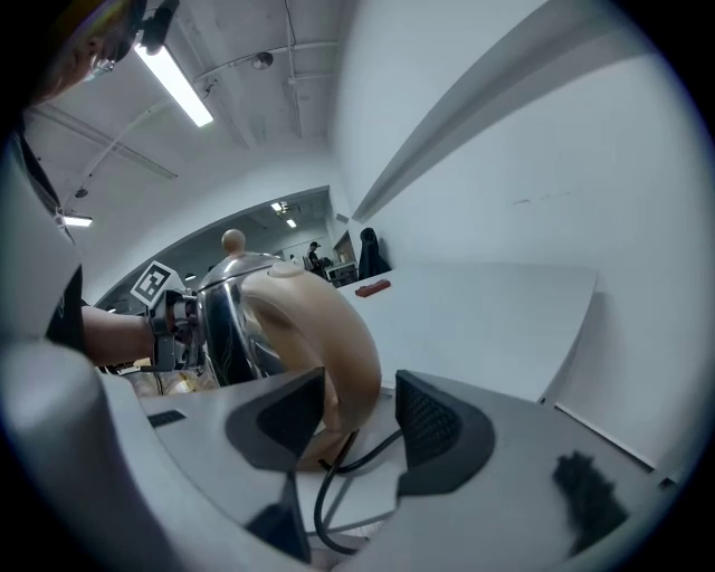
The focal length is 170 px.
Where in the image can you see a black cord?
(318,505)

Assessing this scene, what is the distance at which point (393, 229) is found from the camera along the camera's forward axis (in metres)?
1.68

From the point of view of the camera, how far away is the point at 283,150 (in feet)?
7.33

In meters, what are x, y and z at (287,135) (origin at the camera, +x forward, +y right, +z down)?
(2.209, -1.228, -2.584)

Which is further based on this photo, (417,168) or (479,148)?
(417,168)

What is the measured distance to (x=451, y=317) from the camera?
336 millimetres

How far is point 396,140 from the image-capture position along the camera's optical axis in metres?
0.83

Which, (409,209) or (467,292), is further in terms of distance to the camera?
(409,209)

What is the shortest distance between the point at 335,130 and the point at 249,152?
5.137 feet

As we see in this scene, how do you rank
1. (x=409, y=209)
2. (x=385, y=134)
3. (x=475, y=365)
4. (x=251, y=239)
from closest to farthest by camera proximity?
(x=475, y=365) → (x=385, y=134) → (x=409, y=209) → (x=251, y=239)

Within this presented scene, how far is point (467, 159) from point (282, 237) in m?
4.89

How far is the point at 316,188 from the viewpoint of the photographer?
246.1cm

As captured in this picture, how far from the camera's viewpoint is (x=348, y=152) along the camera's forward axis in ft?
5.54

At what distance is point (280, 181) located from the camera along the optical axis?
7.553ft

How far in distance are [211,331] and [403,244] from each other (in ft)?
5.40

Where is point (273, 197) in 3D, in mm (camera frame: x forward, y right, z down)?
(2305, -1346, -1387)

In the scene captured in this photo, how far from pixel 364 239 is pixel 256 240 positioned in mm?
4066

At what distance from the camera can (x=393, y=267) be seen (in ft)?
6.68

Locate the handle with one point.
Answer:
(323,336)
